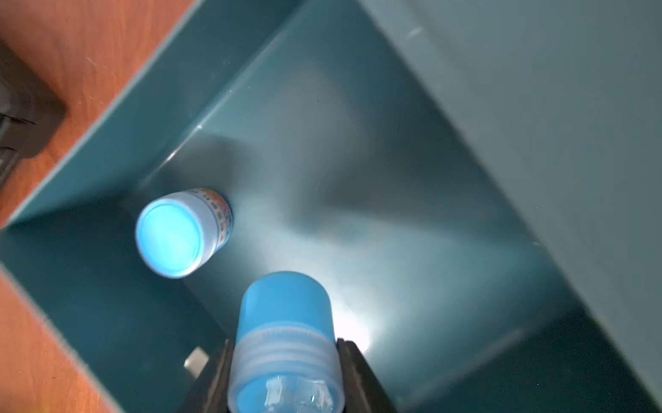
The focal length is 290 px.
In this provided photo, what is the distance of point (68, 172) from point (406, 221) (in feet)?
0.529

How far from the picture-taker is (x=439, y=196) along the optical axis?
0.526 ft

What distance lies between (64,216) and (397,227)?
0.172m

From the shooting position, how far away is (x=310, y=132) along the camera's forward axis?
0.157m

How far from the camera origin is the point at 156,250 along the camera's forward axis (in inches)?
4.78

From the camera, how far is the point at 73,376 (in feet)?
1.012

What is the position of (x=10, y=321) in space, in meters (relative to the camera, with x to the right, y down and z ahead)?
(-0.384, 0.131, 0.290)

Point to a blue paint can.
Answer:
(284,307)

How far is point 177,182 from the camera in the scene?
0.526 feet

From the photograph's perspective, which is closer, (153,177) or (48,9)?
(153,177)

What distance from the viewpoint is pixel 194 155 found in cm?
15.8

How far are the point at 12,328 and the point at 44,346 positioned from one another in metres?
0.044

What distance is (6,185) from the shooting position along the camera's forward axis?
262 mm

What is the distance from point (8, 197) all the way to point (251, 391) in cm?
38.3

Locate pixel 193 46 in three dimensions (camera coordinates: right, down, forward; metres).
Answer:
(-0.052, -0.057, 0.100)

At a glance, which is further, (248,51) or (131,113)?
(248,51)

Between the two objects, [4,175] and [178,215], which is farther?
[4,175]

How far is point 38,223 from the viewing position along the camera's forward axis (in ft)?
0.366
